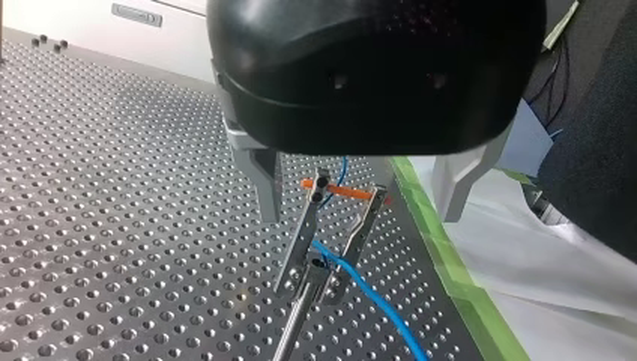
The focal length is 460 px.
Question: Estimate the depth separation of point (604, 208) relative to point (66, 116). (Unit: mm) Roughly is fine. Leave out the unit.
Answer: 223

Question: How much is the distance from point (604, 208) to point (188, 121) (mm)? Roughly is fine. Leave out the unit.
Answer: 658

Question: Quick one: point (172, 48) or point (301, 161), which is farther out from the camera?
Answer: point (172, 48)

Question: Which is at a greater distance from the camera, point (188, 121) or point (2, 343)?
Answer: point (188, 121)

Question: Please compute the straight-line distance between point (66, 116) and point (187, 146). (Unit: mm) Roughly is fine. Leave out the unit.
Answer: 133

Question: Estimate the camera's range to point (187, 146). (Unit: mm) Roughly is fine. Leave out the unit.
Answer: 546

